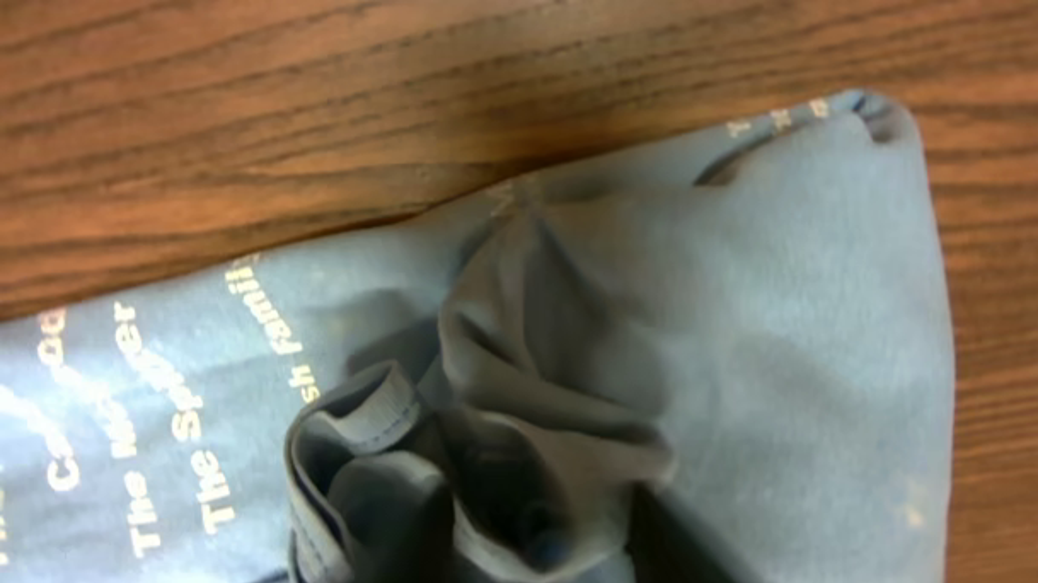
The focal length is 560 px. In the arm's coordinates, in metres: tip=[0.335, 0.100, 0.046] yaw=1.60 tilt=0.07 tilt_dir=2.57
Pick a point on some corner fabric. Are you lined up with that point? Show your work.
Corner fabric: pixel (653, 321)
Where the gripper would land: (537, 473)
Gap right in the picture: about 0.024 m
Gap up in the picture: about 0.024 m
Picture right, in the arm's axes = (cos(yaw), sin(yaw)) = (cos(1.60), sin(1.60)) = (-0.029, 1.000)
Picture up, in the arm's axes = (-sin(yaw), cos(yaw)) = (-1.000, -0.029)
Move = gap right * picture right + gap up * picture up = 0.024 * (-0.029, 1.000) + 0.024 * (-1.000, -0.029) = (-0.025, 0.023) m
Goal = tip + move = (0.335, 0.100) + (-0.025, 0.023) = (0.310, 0.123) m
Length of the move = sqrt((-0.025)^2 + 0.023^2) = 0.034 m
Lined up (within 0.02 m)? 0.034 >= 0.02, so no
